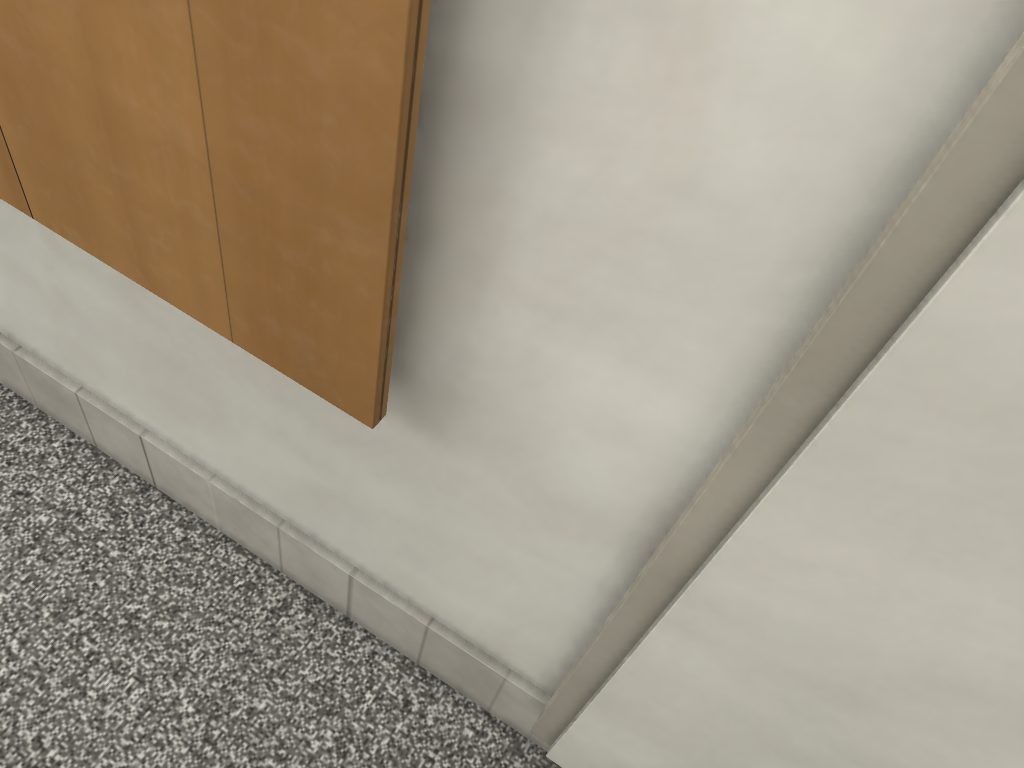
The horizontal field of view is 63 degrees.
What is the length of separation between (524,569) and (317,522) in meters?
0.500

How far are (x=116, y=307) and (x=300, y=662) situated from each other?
0.809 metres

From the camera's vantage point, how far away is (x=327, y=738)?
1676 millimetres

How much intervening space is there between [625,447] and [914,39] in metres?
0.544

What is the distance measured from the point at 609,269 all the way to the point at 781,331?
172 millimetres

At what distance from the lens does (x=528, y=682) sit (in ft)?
5.223

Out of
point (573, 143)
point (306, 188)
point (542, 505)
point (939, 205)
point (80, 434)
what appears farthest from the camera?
point (80, 434)

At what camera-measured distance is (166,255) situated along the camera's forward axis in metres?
1.042

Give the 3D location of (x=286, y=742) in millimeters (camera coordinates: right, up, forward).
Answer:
(-444, -705, 1658)

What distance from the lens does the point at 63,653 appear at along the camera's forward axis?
168.2cm

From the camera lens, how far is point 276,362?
107.6 cm

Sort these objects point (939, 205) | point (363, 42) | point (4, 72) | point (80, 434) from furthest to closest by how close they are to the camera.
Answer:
1. point (80, 434)
2. point (4, 72)
3. point (363, 42)
4. point (939, 205)

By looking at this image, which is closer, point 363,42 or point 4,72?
point 363,42

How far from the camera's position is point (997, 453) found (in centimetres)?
60.9

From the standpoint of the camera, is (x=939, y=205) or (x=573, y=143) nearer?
(x=939, y=205)

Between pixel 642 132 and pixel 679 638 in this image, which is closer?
pixel 642 132

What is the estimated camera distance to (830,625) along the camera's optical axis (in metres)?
0.841

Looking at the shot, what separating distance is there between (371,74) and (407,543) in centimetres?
95.4

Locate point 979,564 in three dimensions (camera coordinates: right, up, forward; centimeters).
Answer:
(38.1, -14.7, 68.7)

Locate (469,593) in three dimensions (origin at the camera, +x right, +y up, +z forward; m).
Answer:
(-0.074, -0.367, 1.475)

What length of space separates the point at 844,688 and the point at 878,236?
1.664 feet

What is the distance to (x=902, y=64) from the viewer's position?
0.568 m

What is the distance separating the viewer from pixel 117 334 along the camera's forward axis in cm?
152.8
